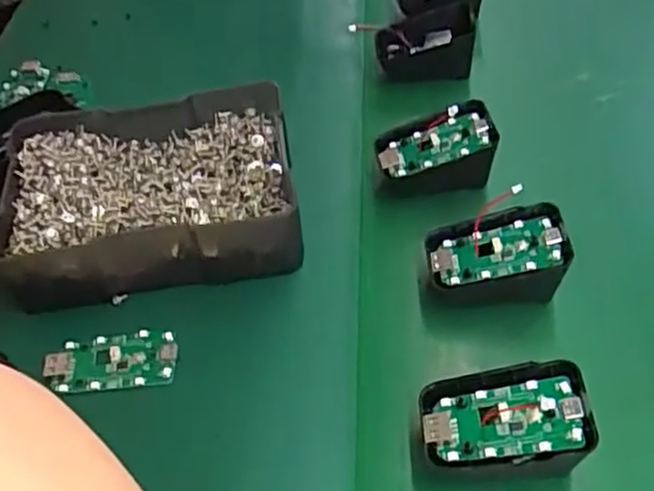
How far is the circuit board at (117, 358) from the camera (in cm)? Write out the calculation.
Endpoints: (42, 369), (178, 355)
True size ≈ 6.8 cm
Apparent size = √((178 - 42)² + (369 - 355)²) = 137 px
Focal length ≈ 690 px
Distance = focal length × true size / apparent size = 690 × 6.8 / 137 = 34.2 cm
